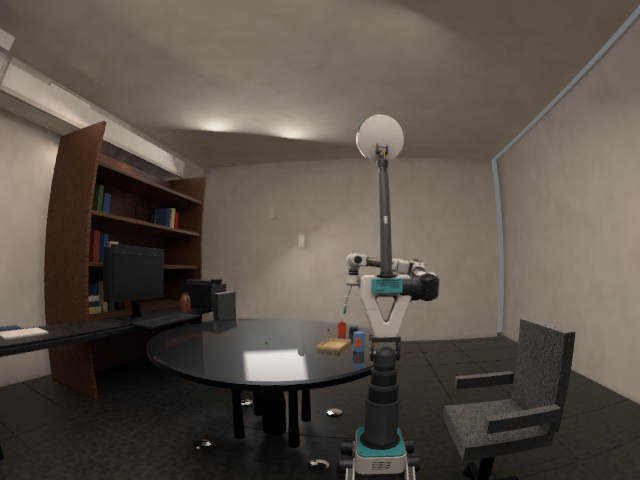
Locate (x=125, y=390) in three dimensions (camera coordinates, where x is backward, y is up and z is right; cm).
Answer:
(-233.6, -144.5, -186.8)

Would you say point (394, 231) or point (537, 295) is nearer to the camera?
point (537, 295)

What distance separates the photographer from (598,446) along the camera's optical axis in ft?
3.67

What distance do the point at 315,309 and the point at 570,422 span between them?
164.73 inches

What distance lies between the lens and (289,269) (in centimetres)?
534.1

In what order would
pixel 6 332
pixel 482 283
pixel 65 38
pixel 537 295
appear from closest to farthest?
pixel 6 332
pixel 65 38
pixel 537 295
pixel 482 283

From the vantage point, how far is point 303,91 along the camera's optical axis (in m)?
3.15

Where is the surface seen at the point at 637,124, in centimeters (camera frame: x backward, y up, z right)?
(-151.4, 98.4, 270.5)

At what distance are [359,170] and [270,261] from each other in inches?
87.72

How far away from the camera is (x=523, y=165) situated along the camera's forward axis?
3945 millimetres

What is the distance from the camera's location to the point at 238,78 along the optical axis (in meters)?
2.84

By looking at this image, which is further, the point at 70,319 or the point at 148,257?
the point at 148,257

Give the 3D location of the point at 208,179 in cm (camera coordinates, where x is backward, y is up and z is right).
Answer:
(-576.8, 118.9, -219.1)

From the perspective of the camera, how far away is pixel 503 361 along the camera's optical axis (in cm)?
329.5

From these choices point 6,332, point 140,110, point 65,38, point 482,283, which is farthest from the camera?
point 482,283

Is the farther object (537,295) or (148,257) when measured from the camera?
(537,295)

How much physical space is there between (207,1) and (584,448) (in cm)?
408.1

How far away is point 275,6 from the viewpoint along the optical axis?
73.18 inches

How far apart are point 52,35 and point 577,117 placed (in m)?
5.28

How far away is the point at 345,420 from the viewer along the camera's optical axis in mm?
2198

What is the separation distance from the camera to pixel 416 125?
3899mm

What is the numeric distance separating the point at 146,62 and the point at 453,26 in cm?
278.9

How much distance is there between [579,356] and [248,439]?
343.0 centimetres
